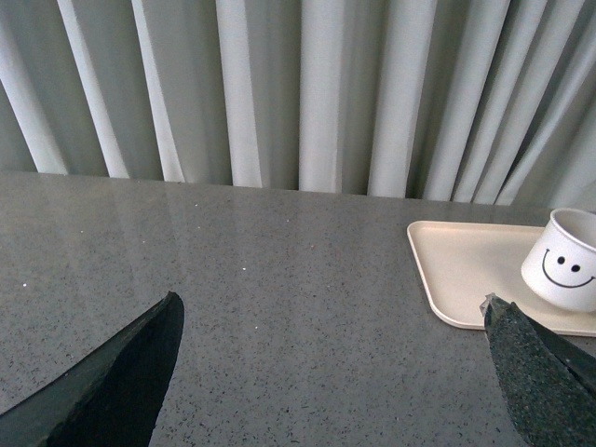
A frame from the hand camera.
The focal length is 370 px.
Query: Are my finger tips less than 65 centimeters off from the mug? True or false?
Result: True
